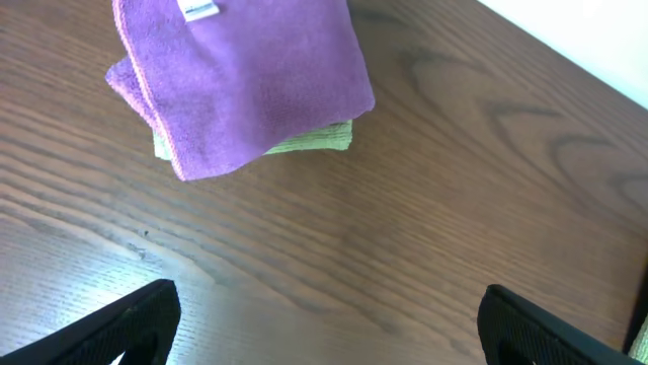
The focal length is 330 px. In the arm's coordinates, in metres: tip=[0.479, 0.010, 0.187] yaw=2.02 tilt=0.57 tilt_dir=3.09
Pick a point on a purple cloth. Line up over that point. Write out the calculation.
Purple cloth: at (241, 77)
Spot straight below the gripper: (258, 229)
Gap right in the picture ≈ -0.019 m
Gap up in the picture ≈ 0.106 m
Picture right, in the arm's axes = (cos(yaw), sin(yaw)) = (cos(2.02), sin(2.02)) = (-0.434, 0.901)
Picture up, in the arm's axes = (-sin(yaw), cos(yaw)) = (-0.901, -0.434)
Move = gap right × picture right + gap up × picture up = -0.019 × (-0.434, 0.901) + 0.106 × (-0.901, -0.434) = (-0.087, -0.063) m
Target = tip + move = (0.479, 0.010) + (-0.087, -0.063) = (0.392, -0.053) m
Length of the move = √((-0.087)² + (-0.063)²) = 0.107 m
Lined up before the move (within 0.02 m)? 0.107 ≥ 0.02, so no
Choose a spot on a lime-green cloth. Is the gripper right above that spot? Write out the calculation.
Lime-green cloth: at (331, 137)
Spot straight below the gripper: (258, 229)
Gap right in the picture ≈ 0.056 m
Gap up in the picture ≈ 0.077 m
Picture right, in the arm's axes = (cos(yaw), sin(yaw)) = (cos(2.02), sin(2.02)) = (-0.434, 0.901)
Picture up, in the arm's axes = (-sin(yaw), cos(yaw)) = (-0.901, -0.434)
Move = gap right × picture right + gap up × picture up = 0.056 × (-0.434, 0.901) + 0.077 × (-0.901, -0.434) = (-0.094, 0.017) m
Target = tip + move = (0.479, 0.010) + (-0.094, 0.017) = (0.385, 0.027) m
Length of the move = √((-0.094)² + 0.017²) = 0.096 m
Lined up (within 0.02 m)? 0.096 ≥ 0.02, so no
